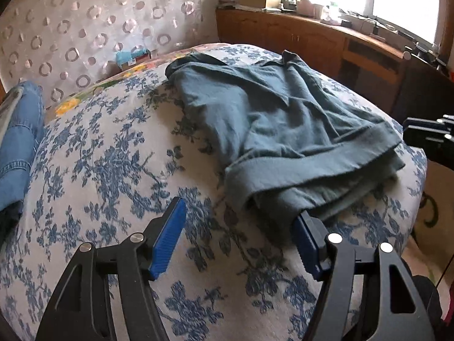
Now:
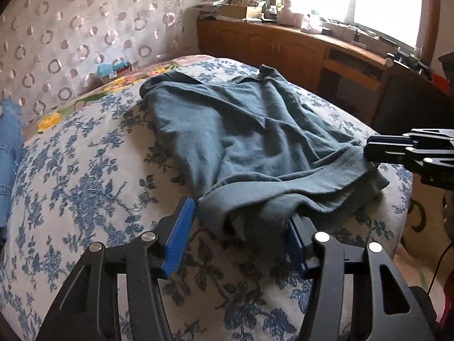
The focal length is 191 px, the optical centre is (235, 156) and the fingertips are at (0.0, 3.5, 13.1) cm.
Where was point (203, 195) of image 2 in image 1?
[230, 164]
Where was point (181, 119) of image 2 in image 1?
[208, 95]
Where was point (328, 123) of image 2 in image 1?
[348, 104]
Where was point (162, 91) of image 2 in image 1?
[189, 70]
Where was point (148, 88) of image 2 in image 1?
[175, 68]
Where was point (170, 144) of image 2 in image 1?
[198, 117]
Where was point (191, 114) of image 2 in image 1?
[218, 90]
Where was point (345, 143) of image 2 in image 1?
[365, 121]
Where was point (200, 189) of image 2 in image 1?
[227, 156]
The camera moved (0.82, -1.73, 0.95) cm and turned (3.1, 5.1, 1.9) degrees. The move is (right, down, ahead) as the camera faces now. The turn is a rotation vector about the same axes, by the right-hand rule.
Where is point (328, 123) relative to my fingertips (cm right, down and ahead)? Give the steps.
Match in image 1: (348, 104)
Lens distortion: too large to triangulate
Depth ~ 22.0 cm
Right of the camera ~ 11.9 cm
Down from the camera ~ -4.2 cm
From the fingertips = (right, down, depth) - fingertips = (11.9, -4.2, 22.0) - (0.0, 3.5, 13.1) = (11.9, -7.7, 8.9) cm
Is that point where the fingertips would close? no
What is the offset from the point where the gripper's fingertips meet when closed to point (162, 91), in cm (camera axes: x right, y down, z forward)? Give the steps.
Match in image 1: (189, 70)
Lens distortion: too large to triangulate
Depth ~ 22.8 cm
Right of the camera ~ -9.6 cm
Down from the camera ~ -8.5 cm
From the fingertips = (right, down, depth) - fingertips = (-9.6, -8.5, 22.8) - (0.0, 3.5, 13.1) = (-9.6, -12.0, 9.7) cm
Is that point where the fingertips would close? no
